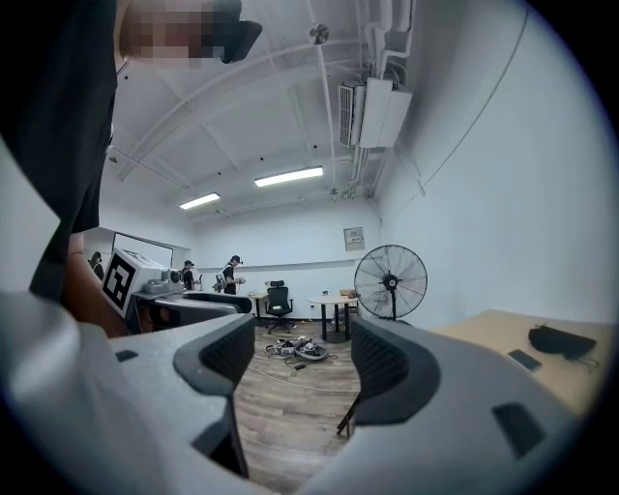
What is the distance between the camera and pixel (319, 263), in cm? 369.6 cm.
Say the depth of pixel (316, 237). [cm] 374.1 cm.
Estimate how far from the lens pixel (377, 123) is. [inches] 54.7 in.
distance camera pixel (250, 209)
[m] 4.141 m.
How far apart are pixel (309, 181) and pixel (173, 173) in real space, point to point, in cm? 328.0 cm.
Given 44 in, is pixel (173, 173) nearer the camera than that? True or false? False.
